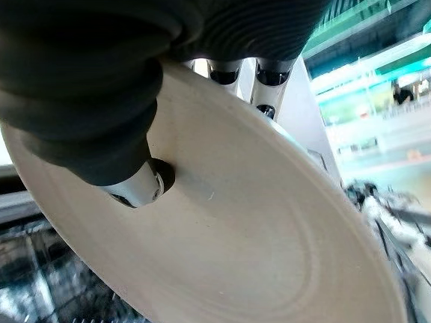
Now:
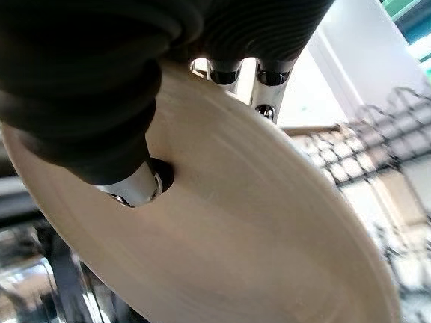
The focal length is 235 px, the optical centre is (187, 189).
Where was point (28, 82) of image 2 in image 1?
on the gripper
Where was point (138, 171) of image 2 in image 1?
on the gripper
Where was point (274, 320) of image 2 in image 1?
out of view
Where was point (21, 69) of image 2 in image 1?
on the gripper
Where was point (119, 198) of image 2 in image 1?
on the gripper
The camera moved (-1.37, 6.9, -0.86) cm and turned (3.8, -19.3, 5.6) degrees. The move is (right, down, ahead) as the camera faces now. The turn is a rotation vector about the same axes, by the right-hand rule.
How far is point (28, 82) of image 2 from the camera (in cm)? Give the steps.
Match in image 1: it moves with the camera, so can't triangulate
Depth: about 4.7 cm
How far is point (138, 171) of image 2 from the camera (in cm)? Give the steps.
Match in image 1: it moves with the camera, so can't triangulate
Depth: about 8.7 cm
